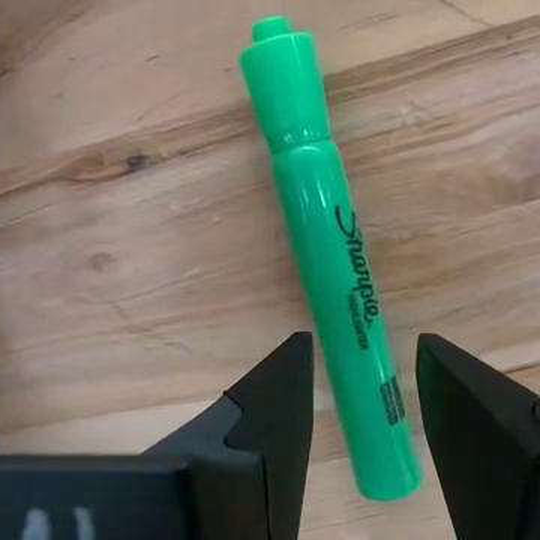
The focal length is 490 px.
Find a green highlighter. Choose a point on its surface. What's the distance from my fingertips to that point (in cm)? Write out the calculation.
Where the fingertips would meet: pixel (372, 359), depth: about 11.0 cm
Green highlighter: pixel (336, 285), depth: about 11.2 cm
Ahead = object depth - fingertip depth = 11.2 - 11.0 = 0.2 cm
Right of the fingertips: about -0.8 cm
Down from the fingertips: about -1.6 cm
Straight-line distance = sqrt(ahead^2 + right^2 + down^2) = sqrt(0.2^2 + (-0.8)^2 + (-1.6)^2) = 1.8 cm
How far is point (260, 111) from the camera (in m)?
0.111
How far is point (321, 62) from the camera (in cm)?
11.9
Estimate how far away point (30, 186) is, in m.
0.129
